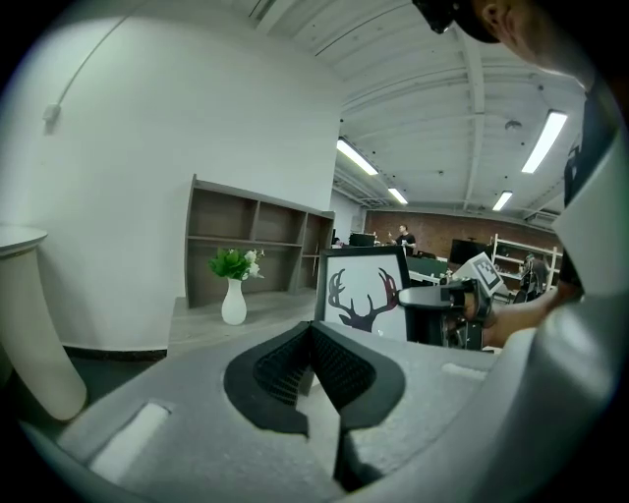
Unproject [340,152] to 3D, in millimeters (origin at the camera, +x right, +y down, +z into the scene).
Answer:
(561, -2050, 2788)

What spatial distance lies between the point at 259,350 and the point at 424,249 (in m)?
5.98

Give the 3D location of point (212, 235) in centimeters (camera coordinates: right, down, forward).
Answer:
(-52.6, -7.4, 68.4)

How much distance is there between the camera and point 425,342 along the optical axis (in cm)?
18.4

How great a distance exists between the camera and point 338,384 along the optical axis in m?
0.07

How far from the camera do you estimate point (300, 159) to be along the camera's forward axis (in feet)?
3.15

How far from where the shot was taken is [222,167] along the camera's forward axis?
65.4 cm

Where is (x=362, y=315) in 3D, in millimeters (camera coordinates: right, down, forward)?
(71, 98, 202)

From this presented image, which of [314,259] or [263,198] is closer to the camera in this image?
[263,198]

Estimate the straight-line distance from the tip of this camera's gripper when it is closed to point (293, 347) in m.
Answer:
0.04

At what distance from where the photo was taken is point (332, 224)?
3.537 feet

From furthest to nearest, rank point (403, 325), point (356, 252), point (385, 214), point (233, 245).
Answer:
point (385, 214)
point (233, 245)
point (356, 252)
point (403, 325)

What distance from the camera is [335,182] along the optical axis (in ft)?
13.75

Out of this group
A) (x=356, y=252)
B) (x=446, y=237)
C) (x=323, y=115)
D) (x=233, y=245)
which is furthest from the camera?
(x=446, y=237)

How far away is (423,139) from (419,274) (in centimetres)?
229.7

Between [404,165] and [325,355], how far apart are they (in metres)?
3.85

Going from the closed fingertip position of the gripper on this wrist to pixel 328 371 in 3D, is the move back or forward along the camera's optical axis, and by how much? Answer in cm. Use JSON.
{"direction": "back", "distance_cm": 3.0}

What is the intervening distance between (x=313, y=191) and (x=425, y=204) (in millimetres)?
5304

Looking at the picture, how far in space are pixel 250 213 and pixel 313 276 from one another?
693 mm

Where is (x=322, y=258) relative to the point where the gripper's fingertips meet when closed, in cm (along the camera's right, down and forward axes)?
(0.8, -3.6, 15.8)

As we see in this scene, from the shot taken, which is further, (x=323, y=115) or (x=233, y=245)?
(x=323, y=115)

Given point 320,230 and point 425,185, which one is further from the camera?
point 425,185

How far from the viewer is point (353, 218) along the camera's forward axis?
512.6 centimetres

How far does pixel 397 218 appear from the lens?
16.802 ft

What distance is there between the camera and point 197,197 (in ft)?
1.96

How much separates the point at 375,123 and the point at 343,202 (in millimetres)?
3001

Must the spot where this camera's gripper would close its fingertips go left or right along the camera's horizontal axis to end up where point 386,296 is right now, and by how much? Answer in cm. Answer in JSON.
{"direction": "right", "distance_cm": 10.1}
